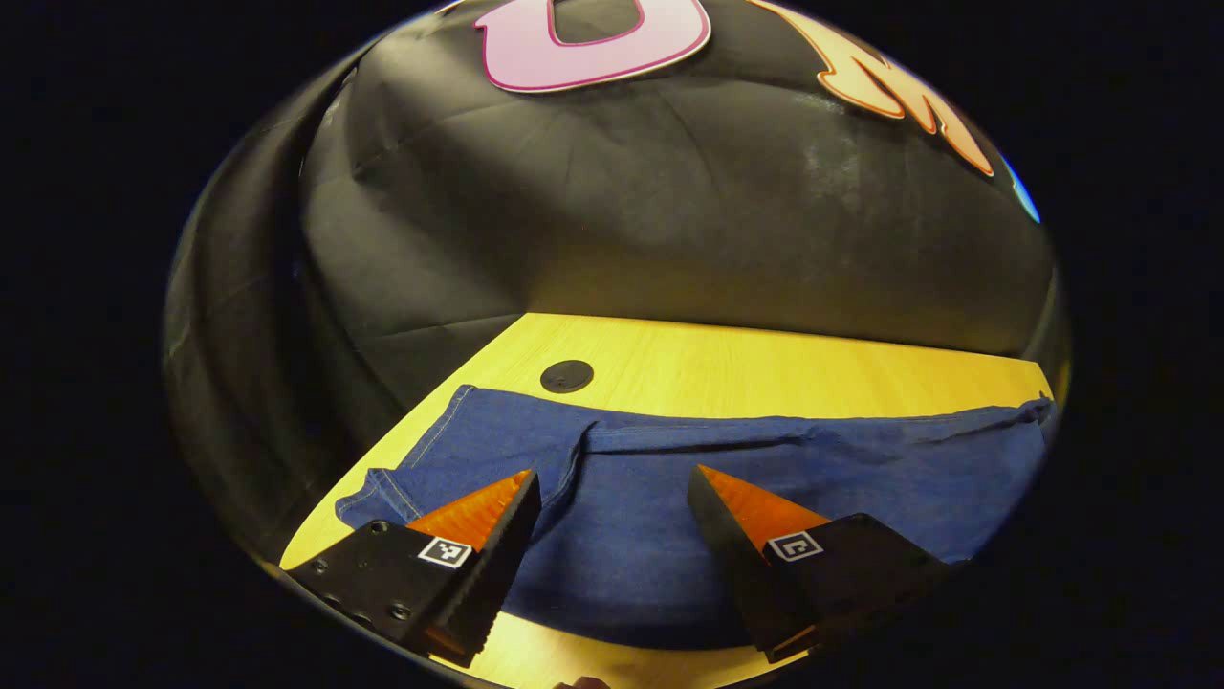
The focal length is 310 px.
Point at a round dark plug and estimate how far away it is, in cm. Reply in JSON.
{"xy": [566, 375], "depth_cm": 29.9}
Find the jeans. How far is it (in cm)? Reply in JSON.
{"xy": [771, 467], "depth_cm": 16.5}
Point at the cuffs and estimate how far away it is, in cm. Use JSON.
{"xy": [402, 478], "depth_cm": 17.3}
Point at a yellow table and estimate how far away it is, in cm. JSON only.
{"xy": [765, 359], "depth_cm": 29.0}
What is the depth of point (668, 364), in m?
0.301
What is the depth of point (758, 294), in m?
0.314
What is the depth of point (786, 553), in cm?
5.8
